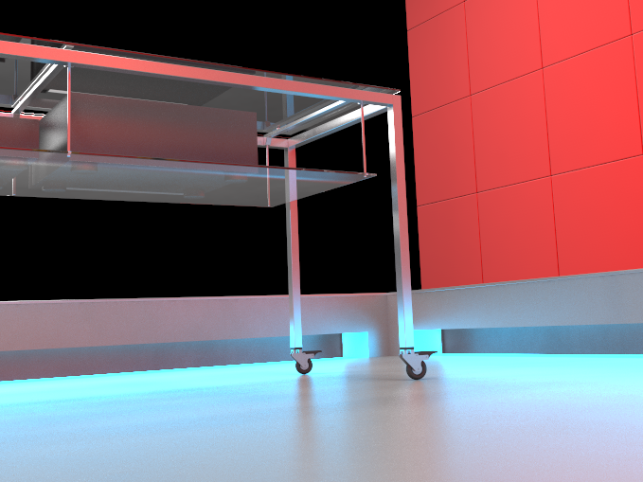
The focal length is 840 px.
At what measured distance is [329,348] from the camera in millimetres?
3486

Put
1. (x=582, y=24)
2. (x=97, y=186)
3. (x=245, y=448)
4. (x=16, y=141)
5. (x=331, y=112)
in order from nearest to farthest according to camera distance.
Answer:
1. (x=245, y=448)
2. (x=16, y=141)
3. (x=97, y=186)
4. (x=331, y=112)
5. (x=582, y=24)

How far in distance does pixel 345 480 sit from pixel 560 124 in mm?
3189

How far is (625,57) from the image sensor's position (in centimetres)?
337

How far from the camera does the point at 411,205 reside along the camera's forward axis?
454 cm

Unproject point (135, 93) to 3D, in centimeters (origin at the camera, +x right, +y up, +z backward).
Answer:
(-43, 34, -195)

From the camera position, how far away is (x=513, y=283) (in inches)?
110

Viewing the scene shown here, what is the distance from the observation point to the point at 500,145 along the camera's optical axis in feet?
13.1

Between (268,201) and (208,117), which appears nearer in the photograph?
(208,117)

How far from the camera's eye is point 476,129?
4149 millimetres

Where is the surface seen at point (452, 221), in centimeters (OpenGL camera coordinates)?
(67, 10, -430)

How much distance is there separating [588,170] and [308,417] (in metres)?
2.60

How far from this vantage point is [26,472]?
34.9 inches

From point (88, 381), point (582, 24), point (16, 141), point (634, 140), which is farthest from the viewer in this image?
point (582, 24)

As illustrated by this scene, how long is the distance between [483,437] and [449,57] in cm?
361

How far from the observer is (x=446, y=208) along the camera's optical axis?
4.34 m

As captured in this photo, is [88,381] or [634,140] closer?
[88,381]

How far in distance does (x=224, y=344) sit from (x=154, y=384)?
101cm

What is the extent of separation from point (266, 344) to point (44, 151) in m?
1.88

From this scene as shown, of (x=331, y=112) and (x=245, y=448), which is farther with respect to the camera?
(x=331, y=112)

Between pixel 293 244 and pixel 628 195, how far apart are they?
5.36ft

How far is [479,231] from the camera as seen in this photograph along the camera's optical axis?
413 cm

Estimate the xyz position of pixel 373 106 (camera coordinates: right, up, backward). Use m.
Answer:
(0.13, 0.33, -2.07)
